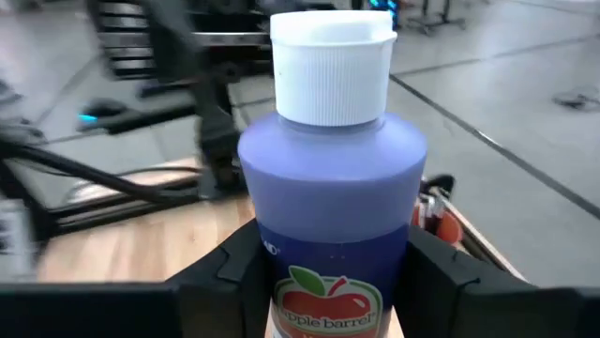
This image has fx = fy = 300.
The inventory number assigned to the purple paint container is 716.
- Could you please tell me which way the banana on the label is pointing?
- The fruit pictured on the label is actually a red apple, not a banana.
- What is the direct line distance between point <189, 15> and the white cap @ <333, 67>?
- 0.21 m
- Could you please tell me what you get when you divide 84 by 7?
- It is 12.
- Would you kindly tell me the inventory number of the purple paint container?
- The inventory number of the purple paint container is 716.
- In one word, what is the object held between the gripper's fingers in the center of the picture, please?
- Bottle
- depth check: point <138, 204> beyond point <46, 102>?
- no
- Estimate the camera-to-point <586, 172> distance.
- 1.86 m
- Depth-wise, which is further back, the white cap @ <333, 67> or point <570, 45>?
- point <570, 45>
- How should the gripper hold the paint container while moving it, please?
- Firmly and upright, without squeezing hard.
